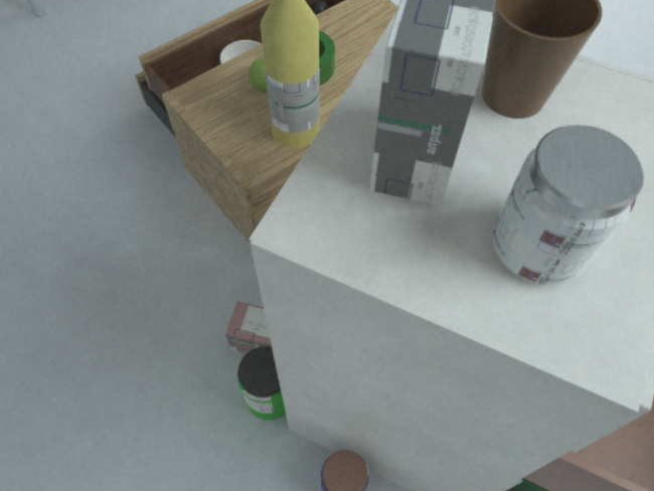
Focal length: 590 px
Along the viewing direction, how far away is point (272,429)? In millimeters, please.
Around 1033 millimetres.
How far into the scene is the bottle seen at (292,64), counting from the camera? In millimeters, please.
Roughly 898 millimetres from the viewpoint.
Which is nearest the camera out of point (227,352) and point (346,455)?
It looks like point (346,455) is nearer.
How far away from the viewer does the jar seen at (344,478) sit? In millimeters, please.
Approximately 895 millimetres.
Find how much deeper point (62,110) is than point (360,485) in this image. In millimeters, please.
by 522 millimetres
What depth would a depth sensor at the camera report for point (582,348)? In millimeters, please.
437 millimetres.
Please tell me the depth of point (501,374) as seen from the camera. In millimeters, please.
Estimated at 465 millimetres.
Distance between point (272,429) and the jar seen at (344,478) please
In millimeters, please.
Close to 188 millimetres.
